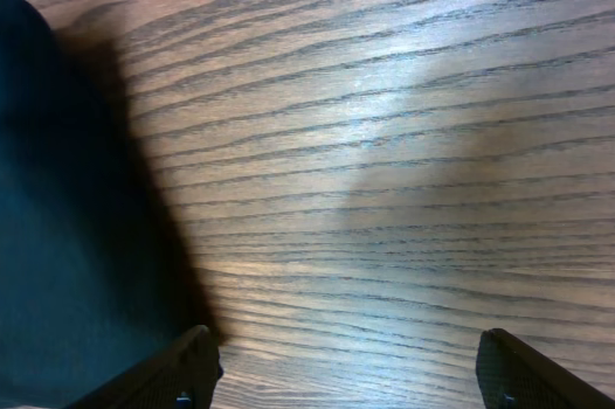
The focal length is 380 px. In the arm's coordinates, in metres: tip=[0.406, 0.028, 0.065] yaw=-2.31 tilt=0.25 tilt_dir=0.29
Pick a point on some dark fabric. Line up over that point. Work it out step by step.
Dark fabric: at (83, 307)
Where the gripper would land: (383, 240)
Error right in the image ~ -0.136 m
Error up in the image ~ -0.035 m
Image right, in the arm's axes = (cos(yaw), sin(yaw)) = (cos(-2.31), sin(-2.31)) = (-0.674, -0.739)
Image up, in the arm's axes = (-sin(yaw), cos(yaw)) = (0.739, -0.674)
Move = error right * image right + error up * image up = -0.136 * (-0.674, -0.739) + (-0.035) * (0.739, -0.674) = (0.066, 0.124) m
Goal = tip + move = (0.406, 0.028) + (0.066, 0.124) = (0.472, 0.152) m
Distance to move = sqrt(0.066**2 + 0.124**2) = 0.140 m
Already lined up (within 0.02 m)? 0.140 >= 0.02, so no
